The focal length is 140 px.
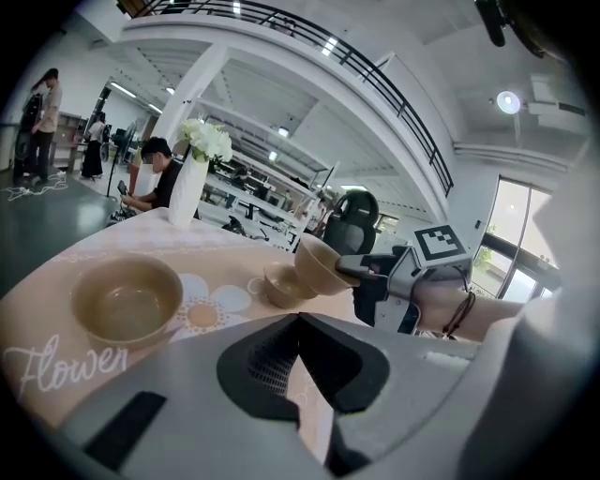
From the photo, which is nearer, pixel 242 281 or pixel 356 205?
pixel 242 281

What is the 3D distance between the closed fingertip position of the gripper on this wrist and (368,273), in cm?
11.5

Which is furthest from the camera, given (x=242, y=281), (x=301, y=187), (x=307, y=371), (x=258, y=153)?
(x=258, y=153)

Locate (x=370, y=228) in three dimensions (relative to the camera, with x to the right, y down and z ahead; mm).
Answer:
(290, -53, 525)

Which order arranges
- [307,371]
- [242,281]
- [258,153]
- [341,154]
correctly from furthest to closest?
[258,153] > [341,154] > [242,281] > [307,371]

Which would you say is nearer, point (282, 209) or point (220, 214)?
point (220, 214)

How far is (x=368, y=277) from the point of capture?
18.3cm

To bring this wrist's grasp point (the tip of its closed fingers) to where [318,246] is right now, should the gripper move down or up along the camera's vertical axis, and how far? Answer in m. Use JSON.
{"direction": "up", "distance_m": 0.045}

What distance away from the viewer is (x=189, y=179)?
0.277 m

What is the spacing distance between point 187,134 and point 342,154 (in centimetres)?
352.5

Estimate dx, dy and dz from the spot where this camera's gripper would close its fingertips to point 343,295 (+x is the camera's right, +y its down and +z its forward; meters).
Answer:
(0.132, 0.113, 0.298)

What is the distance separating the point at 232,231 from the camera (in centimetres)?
142.8

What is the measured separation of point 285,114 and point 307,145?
1.084m

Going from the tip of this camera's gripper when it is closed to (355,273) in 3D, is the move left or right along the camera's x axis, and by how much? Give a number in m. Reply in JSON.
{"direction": "right", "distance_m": 0.078}

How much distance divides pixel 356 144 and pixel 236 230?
105.29 inches

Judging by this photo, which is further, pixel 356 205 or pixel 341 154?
pixel 341 154

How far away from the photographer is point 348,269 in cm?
21.1

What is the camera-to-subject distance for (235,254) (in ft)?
1.122

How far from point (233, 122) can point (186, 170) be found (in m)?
1.927

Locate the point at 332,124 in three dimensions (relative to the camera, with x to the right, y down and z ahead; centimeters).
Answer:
(62.0, -211.7, 208.5)

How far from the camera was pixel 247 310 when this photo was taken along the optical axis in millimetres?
201

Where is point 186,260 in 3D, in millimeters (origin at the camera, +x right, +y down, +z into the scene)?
(-211, 35, 226)

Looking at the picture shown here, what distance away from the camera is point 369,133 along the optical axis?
1546 mm

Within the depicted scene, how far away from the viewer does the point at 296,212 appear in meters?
2.354

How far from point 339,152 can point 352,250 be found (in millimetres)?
3198

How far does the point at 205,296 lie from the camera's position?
0.183 metres

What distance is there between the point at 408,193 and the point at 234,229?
3.731 meters
